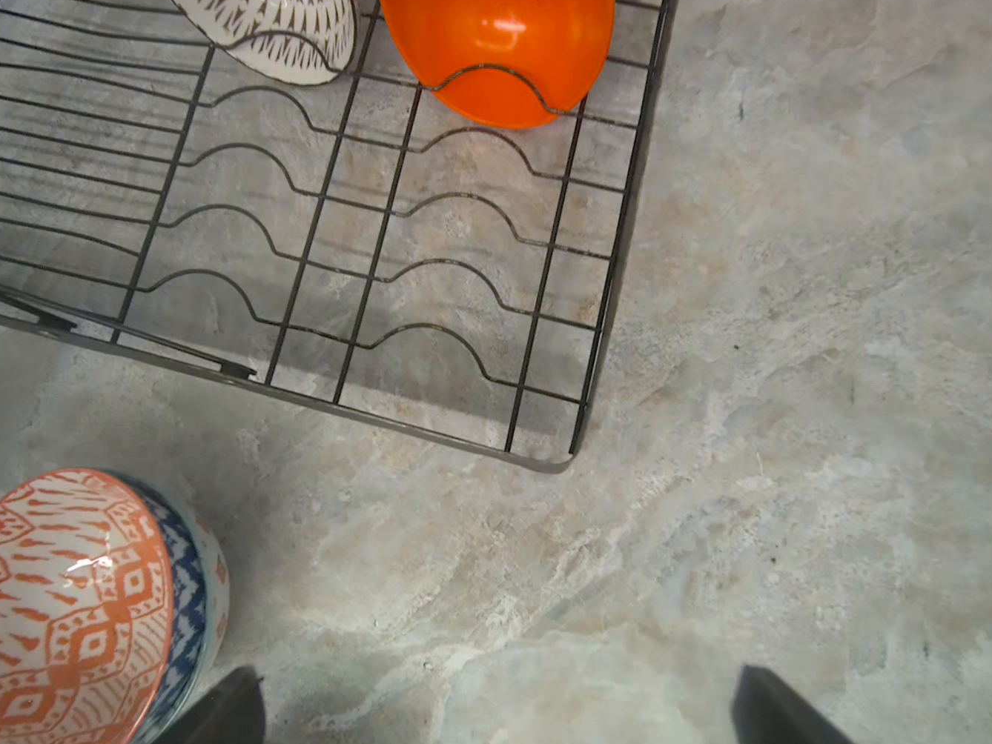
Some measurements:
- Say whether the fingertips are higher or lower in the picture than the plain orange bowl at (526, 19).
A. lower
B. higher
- A
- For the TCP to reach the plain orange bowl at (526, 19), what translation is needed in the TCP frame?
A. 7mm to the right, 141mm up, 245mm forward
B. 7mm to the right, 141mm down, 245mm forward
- A
